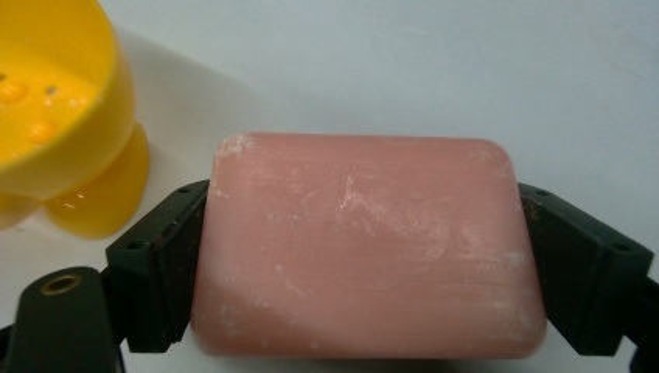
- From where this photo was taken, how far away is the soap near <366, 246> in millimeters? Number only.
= 73
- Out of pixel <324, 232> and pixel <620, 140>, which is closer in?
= pixel <324, 232>
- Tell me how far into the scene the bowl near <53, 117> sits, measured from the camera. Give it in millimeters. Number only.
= 109
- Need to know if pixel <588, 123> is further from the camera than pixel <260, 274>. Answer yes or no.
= yes
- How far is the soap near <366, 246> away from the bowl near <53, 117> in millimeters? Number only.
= 110
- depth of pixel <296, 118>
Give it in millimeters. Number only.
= 132
